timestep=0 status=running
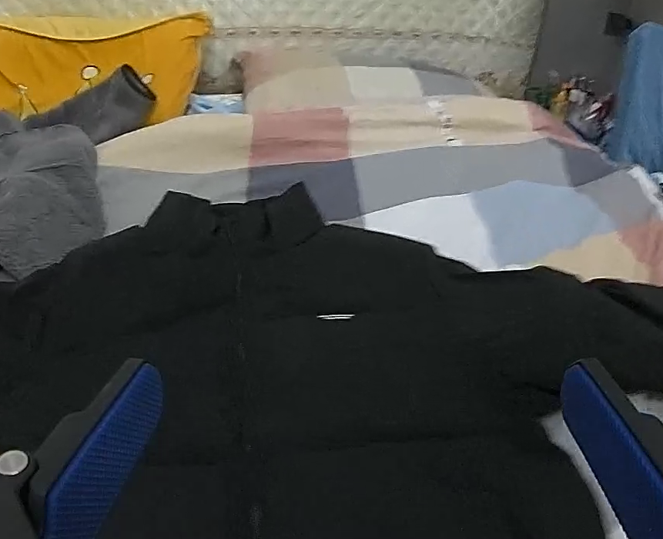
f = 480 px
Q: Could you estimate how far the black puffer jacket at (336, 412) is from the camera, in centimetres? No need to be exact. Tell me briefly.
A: 40 centimetres, roughly.
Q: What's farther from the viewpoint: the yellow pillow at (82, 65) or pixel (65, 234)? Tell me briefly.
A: I think the yellow pillow at (82, 65).
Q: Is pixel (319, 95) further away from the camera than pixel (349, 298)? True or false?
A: true
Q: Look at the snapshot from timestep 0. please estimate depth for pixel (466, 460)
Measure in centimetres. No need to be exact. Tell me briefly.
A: Roughly 38 centimetres from the viewpoint.
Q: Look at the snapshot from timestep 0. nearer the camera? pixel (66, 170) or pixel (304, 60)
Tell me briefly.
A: The closer one is pixel (66, 170).
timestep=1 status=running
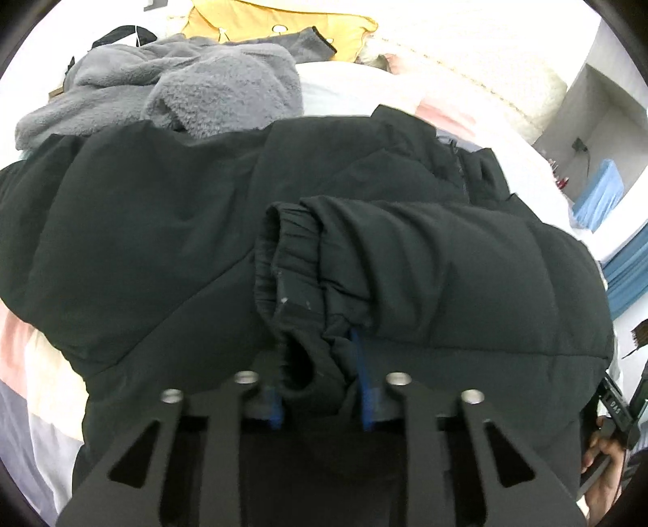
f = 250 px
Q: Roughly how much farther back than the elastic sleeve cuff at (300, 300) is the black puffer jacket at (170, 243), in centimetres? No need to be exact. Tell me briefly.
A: The gap is 3 centimetres.
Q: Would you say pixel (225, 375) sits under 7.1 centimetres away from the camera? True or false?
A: false
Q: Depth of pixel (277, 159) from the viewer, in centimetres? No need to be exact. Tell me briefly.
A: That's 18 centimetres.
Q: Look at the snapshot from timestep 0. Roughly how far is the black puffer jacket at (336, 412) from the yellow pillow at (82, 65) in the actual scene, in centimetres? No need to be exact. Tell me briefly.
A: 99 centimetres or so.
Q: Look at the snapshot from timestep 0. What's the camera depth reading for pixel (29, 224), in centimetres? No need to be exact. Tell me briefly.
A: The depth is 54 centimetres.
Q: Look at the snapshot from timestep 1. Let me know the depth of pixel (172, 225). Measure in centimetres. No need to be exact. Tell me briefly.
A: Approximately 14 centimetres.
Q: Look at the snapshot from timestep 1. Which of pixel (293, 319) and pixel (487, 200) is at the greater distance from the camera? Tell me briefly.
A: Probably pixel (487, 200).
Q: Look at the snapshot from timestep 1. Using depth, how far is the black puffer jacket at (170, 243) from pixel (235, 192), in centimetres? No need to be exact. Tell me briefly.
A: It comes to 6 centimetres.
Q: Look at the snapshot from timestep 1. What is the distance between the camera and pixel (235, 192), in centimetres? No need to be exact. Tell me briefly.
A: The depth is 17 centimetres.
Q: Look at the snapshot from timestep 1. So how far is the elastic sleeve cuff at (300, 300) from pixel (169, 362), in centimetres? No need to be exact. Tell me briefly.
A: Roughly 8 centimetres in a straight line.
